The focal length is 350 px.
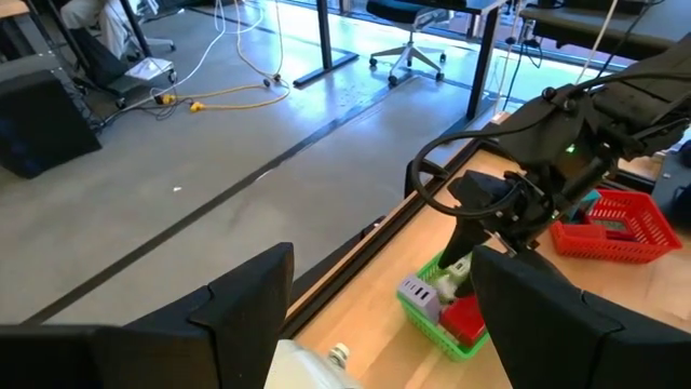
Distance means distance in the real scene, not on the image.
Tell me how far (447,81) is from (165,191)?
2.19 meters

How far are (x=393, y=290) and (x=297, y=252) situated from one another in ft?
3.75

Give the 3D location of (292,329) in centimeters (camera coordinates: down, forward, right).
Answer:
(17.1, 45.5, -7.4)

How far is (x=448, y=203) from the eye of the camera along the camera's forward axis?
62.9 centimetres

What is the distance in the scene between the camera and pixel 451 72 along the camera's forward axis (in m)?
2.88

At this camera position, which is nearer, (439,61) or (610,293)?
(610,293)

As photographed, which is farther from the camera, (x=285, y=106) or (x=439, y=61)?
(x=439, y=61)

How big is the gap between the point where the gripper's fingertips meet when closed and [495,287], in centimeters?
3.4

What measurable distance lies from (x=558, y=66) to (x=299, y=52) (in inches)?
86.85

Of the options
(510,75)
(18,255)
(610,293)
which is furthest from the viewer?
(510,75)

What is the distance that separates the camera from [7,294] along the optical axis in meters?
1.50

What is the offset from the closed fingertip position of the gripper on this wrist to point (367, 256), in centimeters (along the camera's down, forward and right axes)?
(7.1, 43.0, 1.9)

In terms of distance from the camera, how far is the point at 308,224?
1.73 meters

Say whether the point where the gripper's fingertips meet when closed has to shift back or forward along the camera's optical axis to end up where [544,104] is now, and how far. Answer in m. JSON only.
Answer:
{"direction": "forward", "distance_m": 0.195}

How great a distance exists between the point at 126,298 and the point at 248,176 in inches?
33.80

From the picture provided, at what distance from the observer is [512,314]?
0.272 feet

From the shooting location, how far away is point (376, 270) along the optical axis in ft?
1.75

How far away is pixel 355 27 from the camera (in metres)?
3.63

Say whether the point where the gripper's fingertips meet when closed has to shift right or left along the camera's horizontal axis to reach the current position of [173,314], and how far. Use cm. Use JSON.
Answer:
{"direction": "left", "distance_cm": 4.2}

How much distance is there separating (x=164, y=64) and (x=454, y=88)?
234.0 centimetres

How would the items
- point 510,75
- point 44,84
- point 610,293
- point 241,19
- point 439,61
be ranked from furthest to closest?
point 241,19 → point 439,61 → point 510,75 → point 44,84 → point 610,293

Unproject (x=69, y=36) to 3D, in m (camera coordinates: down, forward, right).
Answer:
(-1.155, 2.471, -1.995)

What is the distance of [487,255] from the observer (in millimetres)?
97

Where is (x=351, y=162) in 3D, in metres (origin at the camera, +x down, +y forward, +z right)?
(-0.210, 2.080, 0.016)

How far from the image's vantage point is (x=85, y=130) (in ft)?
7.22

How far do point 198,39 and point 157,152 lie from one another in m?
1.99

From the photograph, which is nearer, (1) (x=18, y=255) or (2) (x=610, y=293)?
(2) (x=610, y=293)
